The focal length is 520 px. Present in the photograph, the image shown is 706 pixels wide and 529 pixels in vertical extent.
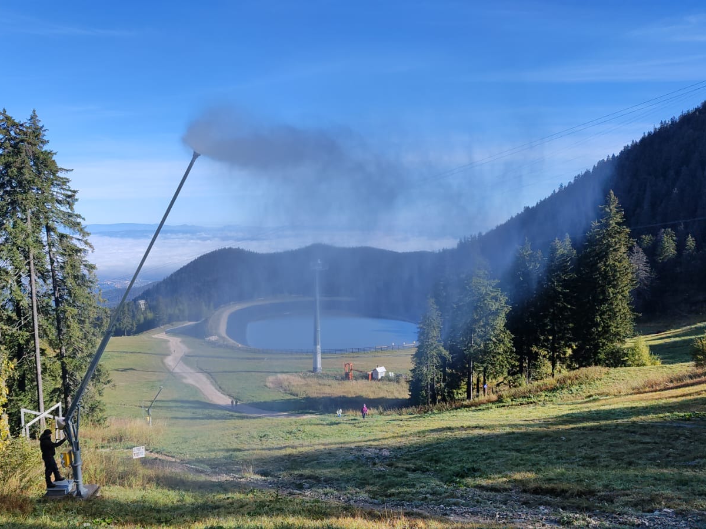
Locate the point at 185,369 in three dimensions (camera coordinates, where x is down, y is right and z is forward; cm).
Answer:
(1150, -1840, 5671)

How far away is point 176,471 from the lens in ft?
62.8

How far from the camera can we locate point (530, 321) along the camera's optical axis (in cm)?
5142

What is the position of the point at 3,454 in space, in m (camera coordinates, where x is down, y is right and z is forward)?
(5.30, -9.77, 14.26)

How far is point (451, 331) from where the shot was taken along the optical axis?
156ft

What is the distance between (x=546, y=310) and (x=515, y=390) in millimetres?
17361

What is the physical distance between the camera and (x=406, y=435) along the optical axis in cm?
2364

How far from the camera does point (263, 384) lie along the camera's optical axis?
6173 cm

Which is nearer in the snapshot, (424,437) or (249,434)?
(424,437)

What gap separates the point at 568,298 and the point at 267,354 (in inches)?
1768

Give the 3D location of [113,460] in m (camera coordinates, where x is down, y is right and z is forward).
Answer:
(7.43, -9.05, 19.50)

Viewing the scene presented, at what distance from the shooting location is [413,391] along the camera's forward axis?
50190mm

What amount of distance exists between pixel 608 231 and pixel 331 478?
41803mm

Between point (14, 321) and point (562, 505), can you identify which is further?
point (14, 321)

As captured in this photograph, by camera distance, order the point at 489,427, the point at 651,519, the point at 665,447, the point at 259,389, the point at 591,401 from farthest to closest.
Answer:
the point at 259,389, the point at 591,401, the point at 489,427, the point at 665,447, the point at 651,519

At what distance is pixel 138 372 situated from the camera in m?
54.0

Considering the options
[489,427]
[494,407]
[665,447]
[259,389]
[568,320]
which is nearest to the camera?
[665,447]

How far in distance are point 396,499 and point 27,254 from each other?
73.8 ft

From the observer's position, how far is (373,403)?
52.9m

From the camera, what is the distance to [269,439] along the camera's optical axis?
26.7m

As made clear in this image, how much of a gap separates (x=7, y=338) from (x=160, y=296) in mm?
53196

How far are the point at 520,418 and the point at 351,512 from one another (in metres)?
14.5
